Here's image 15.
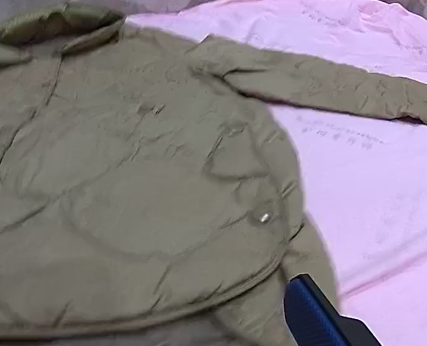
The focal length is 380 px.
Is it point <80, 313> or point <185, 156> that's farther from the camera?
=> Point <185, 156>.
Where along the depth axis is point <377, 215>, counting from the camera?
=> 0.247 metres.
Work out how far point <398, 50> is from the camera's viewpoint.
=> 0.627 metres.
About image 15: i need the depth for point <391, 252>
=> 0.216 metres.
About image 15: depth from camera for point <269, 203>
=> 0.238 metres.
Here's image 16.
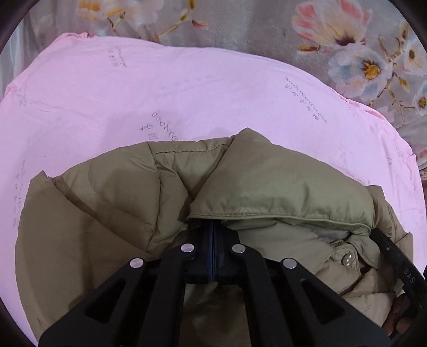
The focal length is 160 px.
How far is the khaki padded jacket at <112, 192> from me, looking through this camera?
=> 0.100 metres.
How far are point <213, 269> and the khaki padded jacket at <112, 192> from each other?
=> 0.084 metres.
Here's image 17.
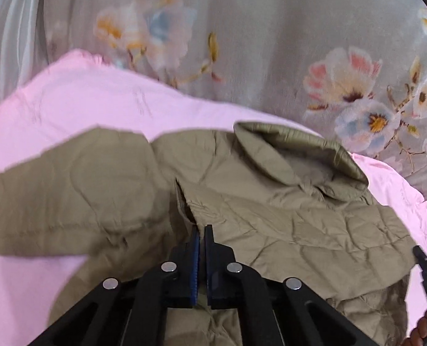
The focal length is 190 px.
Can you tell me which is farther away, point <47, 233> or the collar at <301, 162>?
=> The collar at <301, 162>.
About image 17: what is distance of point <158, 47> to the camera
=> 0.371 metres.
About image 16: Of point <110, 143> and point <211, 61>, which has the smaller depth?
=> Point <110, 143>.
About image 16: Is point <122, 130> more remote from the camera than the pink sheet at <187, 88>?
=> No.
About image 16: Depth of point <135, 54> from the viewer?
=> 0.224 metres.
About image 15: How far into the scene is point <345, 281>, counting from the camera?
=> 0.210 metres.
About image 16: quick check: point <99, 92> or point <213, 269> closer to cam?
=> Point <213, 269>.
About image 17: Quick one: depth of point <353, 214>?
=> 0.262 metres.
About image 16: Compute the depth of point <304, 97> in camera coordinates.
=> 0.238 metres.
